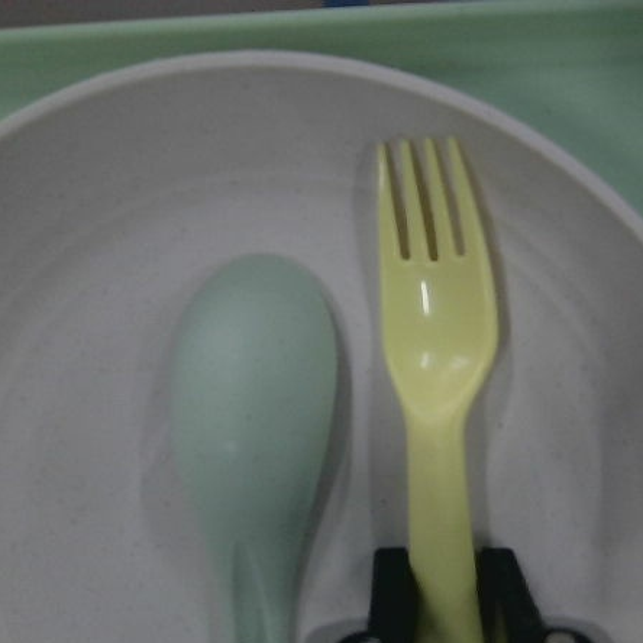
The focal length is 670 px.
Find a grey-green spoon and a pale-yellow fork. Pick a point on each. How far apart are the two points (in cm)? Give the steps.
Grey-green spoon: pixel (254, 406), depth ~ 13.9 cm
Pale-yellow fork: pixel (435, 335), depth ~ 14.0 cm
Gap in the image plane ~ 4.0 cm
Depth gap = 14.0 - 13.9 = 0.1 cm
Total distance = sqrt(gap in the image plane**2 + depth gap**2) = sqrt(4.0**2 + 0.1**2) = 4.0 cm
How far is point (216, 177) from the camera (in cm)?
14.1
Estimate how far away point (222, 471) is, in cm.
13.9
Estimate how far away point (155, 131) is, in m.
0.129
